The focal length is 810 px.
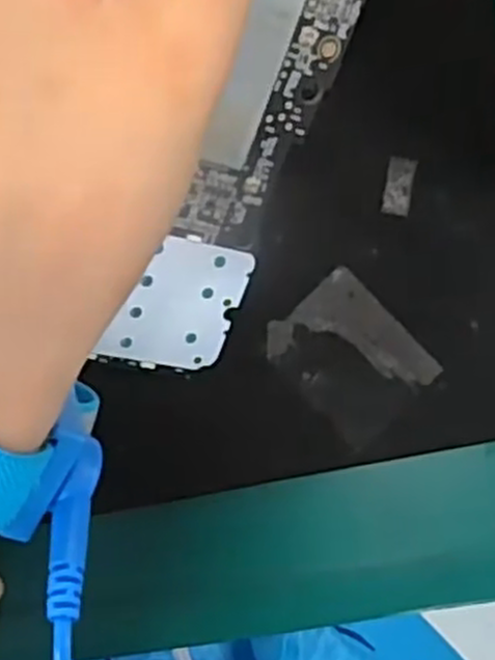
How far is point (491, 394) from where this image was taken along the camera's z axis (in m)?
0.219

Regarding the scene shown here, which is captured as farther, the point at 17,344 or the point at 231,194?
the point at 231,194

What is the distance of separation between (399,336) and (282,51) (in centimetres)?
7.8

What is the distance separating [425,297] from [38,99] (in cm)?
12.5

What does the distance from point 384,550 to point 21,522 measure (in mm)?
182

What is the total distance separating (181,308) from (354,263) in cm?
4.8

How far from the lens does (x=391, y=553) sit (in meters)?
0.298

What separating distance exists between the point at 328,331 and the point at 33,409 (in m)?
0.099

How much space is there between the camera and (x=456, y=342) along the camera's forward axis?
21.7 centimetres

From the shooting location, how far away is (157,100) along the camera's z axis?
0.408 feet

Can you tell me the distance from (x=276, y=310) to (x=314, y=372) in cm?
1.9

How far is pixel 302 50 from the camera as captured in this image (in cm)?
17.7

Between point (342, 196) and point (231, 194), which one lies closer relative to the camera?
point (231, 194)

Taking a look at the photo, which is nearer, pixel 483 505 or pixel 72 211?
pixel 72 211

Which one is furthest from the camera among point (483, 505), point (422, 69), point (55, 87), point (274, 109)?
point (483, 505)

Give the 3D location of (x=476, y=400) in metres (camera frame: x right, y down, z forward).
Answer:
(0.060, 0.019, 0.219)

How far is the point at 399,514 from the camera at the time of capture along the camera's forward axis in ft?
0.977

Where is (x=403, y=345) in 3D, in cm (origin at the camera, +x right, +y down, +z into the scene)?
(4.0, 0.5, 21.5)

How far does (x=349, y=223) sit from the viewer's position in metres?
0.213

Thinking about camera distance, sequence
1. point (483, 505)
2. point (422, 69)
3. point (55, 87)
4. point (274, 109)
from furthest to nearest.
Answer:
1. point (483, 505)
2. point (422, 69)
3. point (274, 109)
4. point (55, 87)

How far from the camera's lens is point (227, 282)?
198 millimetres

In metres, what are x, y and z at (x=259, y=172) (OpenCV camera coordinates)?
(0.002, -0.034, 0.187)

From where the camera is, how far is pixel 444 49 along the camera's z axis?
21.1cm
